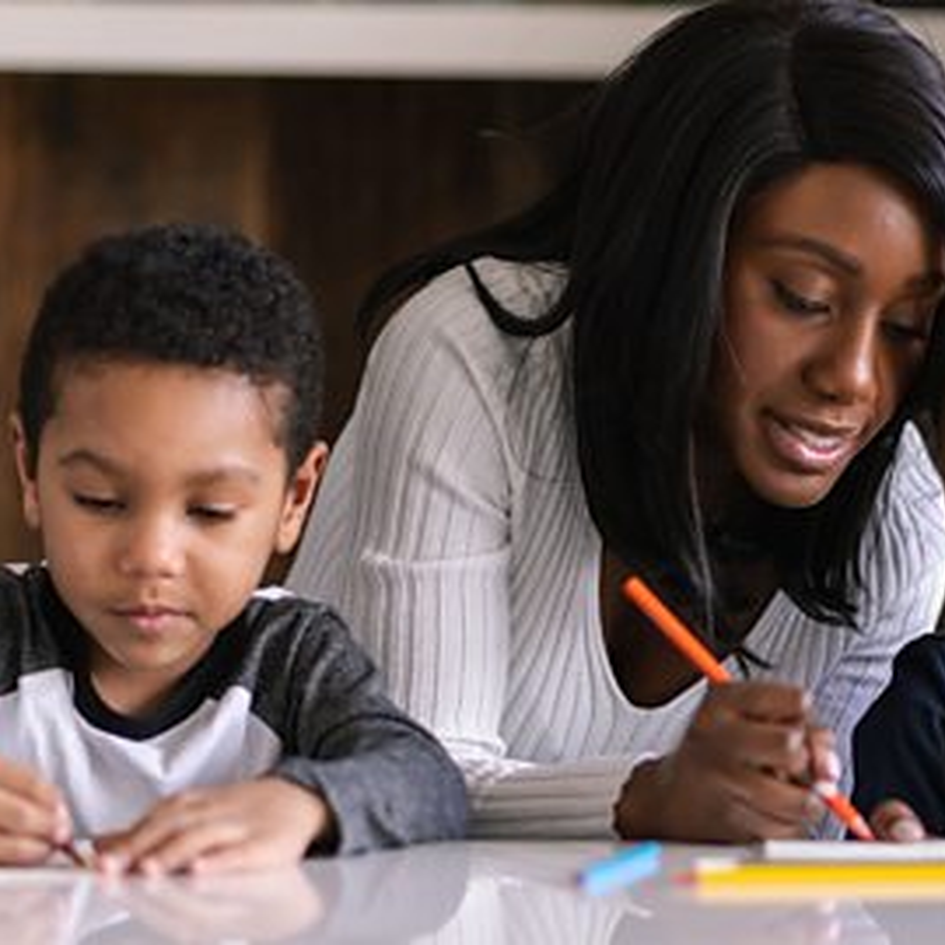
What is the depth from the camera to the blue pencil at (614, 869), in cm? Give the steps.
Opposite edges: (578, 887), (662, 850)
Real size parallel to the image plane ≈ 4.0 cm
Size in the image = sqrt((662 - 578)^2 + (887 - 850)^2) = 92 px
Focal length ≈ 4490 px
Distance from the camera = focal length * real size / size in the image = 4490 * 4.0 / 92 = 195.2 cm
